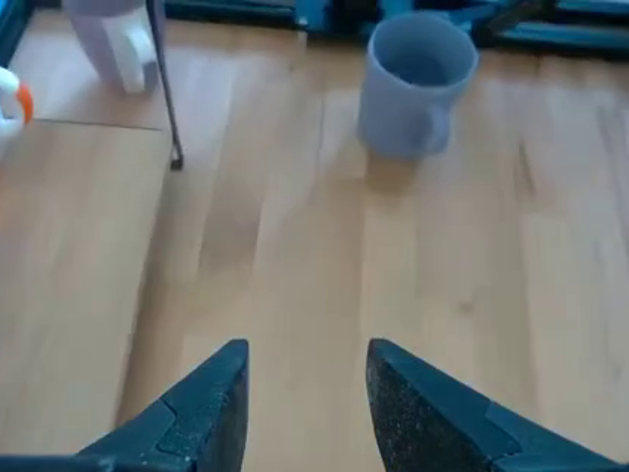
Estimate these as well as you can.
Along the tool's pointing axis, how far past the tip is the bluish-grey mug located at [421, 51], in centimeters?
36.5
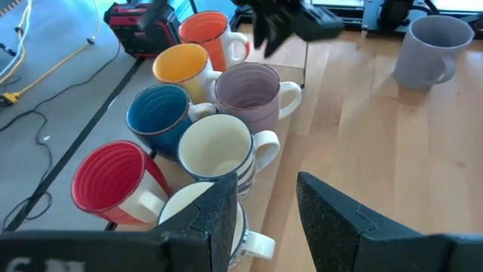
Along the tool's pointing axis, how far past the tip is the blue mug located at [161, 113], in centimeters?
25.3
